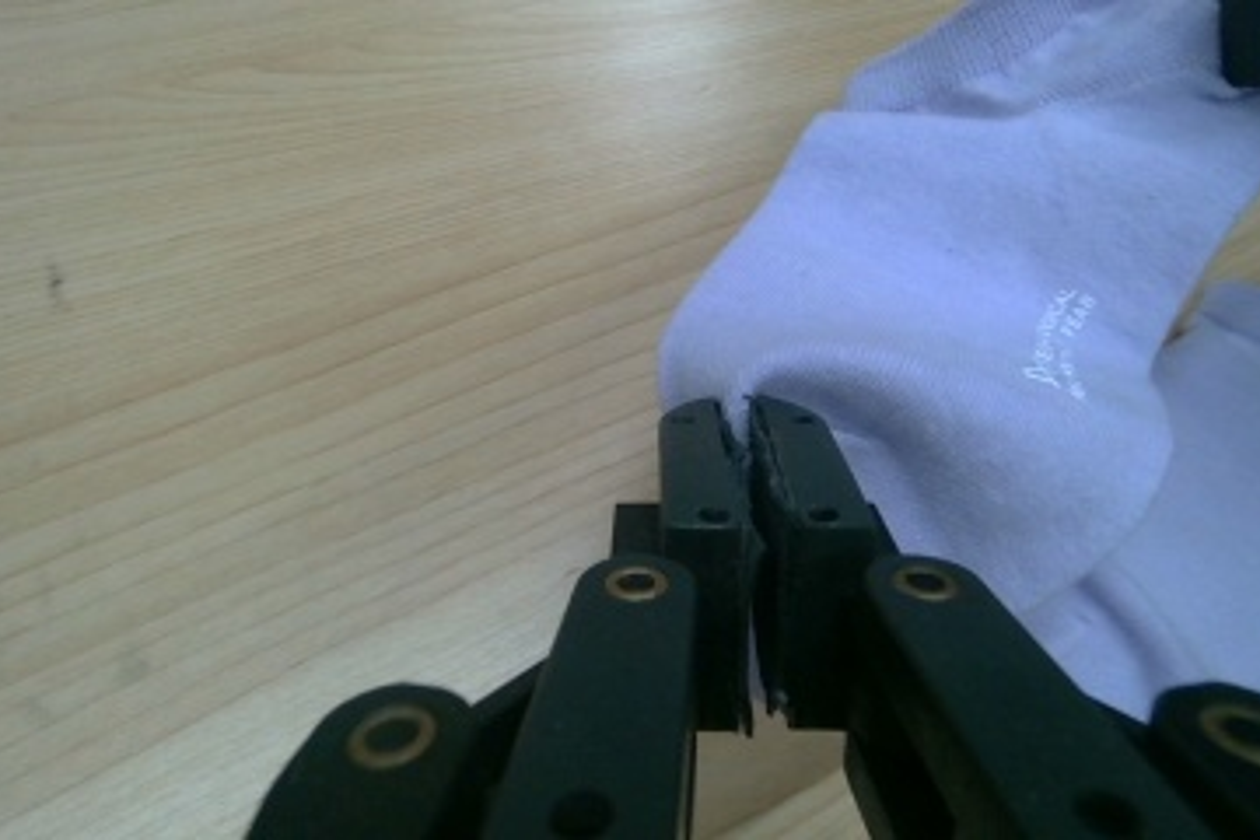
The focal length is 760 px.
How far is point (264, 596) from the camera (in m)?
0.16
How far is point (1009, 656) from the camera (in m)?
0.06
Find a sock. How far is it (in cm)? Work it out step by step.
Location: (943, 288)
Edges: (813, 127), (1161, 336)
Span in the image = √((1161 − 813)² + (336 − 127)²) = 406 px
Real span ≈ 8.1 cm
Depth = focal length × real span ÷ span in the image = 760 × 8.1 ÷ 406 = 15.2 cm
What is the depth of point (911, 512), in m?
0.11
